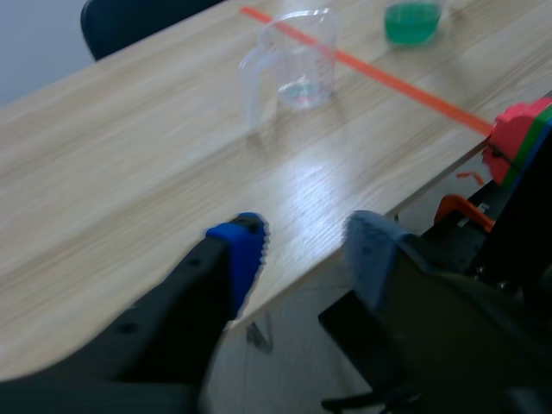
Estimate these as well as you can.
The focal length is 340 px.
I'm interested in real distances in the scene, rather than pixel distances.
- how far is it the spot at (461, 57) to the spot at (392, 104)
- approx 13.1 cm
- please estimate depth for the spot at (461, 57)
- Roughly 44.3 cm from the viewpoint.
- How far is it from the spot at (458, 153) over to the spot at (196, 223)?
- They're about 28.2 cm apart.
- Say the depth of the spot at (196, 223).
- It's 35.2 cm away.
- Guess how far the spot at (284, 92) is from the lens.
- 42.1 cm or so.
- For this photo, is the spot at (392, 104) or the spot at (265, 266) closer to the camera?
- Looks like the spot at (265, 266).
